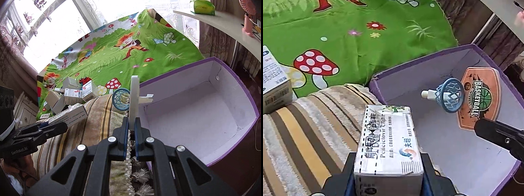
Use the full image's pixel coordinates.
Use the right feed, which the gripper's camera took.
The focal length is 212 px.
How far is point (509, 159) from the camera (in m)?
0.36
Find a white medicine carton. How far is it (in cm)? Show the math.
Position in the image: (388, 158)
Opposite edges: (356, 153), (420, 155)
Size in pixels = √((420 − 356)² + (155 − 153)²) = 64 px
True size ≈ 3.3 cm
Distance = focal length × true size ÷ size in pixels = 212 × 3.3 ÷ 64 = 10.9 cm
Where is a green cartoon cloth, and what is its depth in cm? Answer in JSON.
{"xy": [288, 3], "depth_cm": 33.8}
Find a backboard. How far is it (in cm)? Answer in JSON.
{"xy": [480, 97], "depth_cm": 19.2}
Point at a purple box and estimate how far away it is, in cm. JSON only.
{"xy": [521, 112], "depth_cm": 41.4}
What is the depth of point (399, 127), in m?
0.13
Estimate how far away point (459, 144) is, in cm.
41.6
